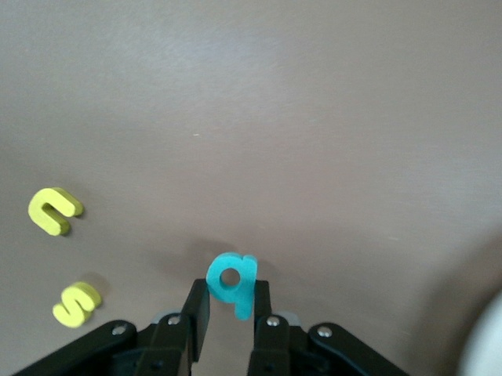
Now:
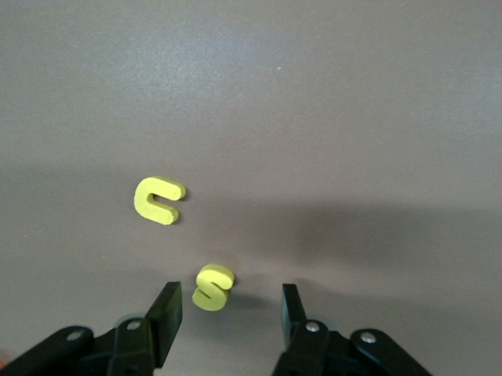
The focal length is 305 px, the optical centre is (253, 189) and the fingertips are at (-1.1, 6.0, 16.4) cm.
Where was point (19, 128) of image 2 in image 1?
out of view
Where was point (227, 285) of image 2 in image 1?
[88, 306]
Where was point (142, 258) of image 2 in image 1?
[21, 258]
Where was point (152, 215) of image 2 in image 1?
[42, 222]
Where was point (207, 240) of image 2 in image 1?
[86, 259]
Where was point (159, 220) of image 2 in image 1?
[47, 229]
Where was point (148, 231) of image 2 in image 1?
[33, 236]
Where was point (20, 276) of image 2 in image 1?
out of view
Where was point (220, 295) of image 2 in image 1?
[79, 314]
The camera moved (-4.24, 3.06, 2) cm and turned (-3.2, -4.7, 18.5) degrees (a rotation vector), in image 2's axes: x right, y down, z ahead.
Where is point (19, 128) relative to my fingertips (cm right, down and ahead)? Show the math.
In image 1: out of view, so can't triangulate
Depth ~ 17.2 cm
Right of the camera ~ -13.4 cm
Down from the camera ~ -3.5 cm
Offset = (right, down, depth) - fingertips = (-13.4, -3.5, 17.2) - (-1.1, 6.0, 16.4) = (-12.3, -9.5, 0.8) cm
Between the fingers? no
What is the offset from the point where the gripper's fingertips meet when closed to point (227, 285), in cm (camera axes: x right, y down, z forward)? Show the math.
In image 1: (88, 306)
Lens distortion: small
Corrected for the turn = (88, 306) rotated by (3.2, 4.7, -18.5) degrees = (162, 323)
Shift in x = 162 - 227 = -65 px
Pixels from centre = 162 - 253 = -91 px
Depth = (focal length * move right - pixels from centre * move ahead) / shift = (305 * (-4.24) - (-91) * 2) / (-65) = (-1293.2 - (-182)) / (-65) = -1111.2 / (-65) = 17.1 cm
Right of the camera = (x - centre x) * depth / focal length = (227 - 253) * 17.1 / 305 = -1.5 cm
Down from the camera = (y - centre y) * depth / focal length = (285 - 189) * 17.1 / 305 = 5.4 cm
Offset = (right, down, depth) - fingertips = (-1.5, 5.4, 17.1) - (-1.1, 6.0, 16.4) = (-0.4, -0.6, 0.7) cm
Between the fingers? maybe
